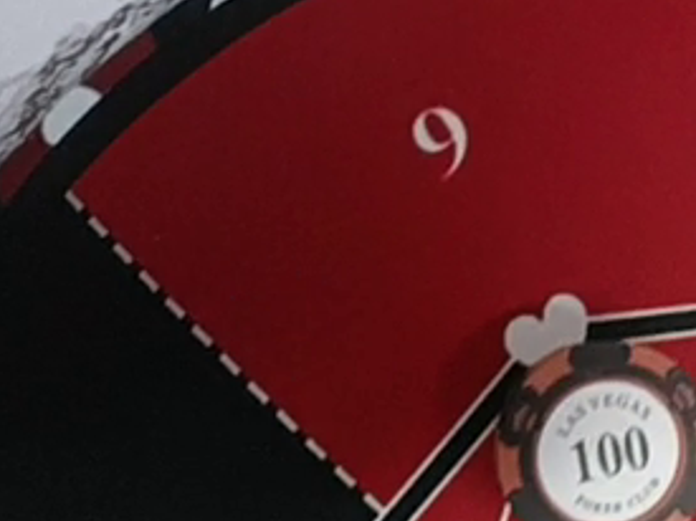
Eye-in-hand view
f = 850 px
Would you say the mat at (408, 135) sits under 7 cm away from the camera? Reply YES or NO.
NO
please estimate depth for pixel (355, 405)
around 16.0 cm
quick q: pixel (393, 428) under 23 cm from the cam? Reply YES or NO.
YES
